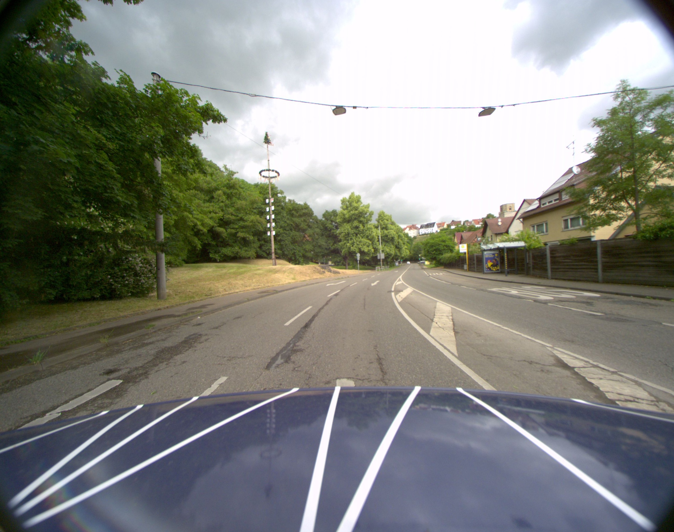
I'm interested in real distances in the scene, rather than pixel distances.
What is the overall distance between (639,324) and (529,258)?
46.7 ft

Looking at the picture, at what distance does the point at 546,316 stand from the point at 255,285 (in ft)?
52.0

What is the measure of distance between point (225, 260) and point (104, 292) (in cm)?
3191

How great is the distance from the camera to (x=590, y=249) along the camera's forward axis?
11790 millimetres

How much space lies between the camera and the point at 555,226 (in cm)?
2587

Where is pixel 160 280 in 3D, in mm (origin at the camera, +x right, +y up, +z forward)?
(-7546, -517, 10032)

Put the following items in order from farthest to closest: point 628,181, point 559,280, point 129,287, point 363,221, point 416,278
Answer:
point 363,221, point 416,278, point 559,280, point 628,181, point 129,287

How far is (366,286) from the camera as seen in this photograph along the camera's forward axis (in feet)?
58.7

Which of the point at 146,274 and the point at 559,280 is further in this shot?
the point at 559,280

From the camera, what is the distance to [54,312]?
8.26 m

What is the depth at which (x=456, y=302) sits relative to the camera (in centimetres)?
975

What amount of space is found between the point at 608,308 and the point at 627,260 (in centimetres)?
517

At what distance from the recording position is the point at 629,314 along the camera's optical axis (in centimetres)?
672

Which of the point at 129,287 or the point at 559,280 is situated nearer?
the point at 129,287

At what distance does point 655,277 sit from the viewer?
9.25 metres

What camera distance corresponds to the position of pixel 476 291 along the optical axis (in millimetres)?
13124

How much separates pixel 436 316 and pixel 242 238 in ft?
127

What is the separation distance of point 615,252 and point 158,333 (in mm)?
17911

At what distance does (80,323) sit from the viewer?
7081 millimetres

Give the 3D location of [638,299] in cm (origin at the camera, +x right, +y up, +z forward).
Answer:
(1033, -106, 815)

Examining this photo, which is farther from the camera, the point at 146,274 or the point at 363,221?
the point at 363,221

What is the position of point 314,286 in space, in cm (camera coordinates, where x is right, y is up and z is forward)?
(-185, -141, 1829)

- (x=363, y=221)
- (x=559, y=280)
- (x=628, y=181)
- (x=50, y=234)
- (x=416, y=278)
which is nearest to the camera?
(x=50, y=234)
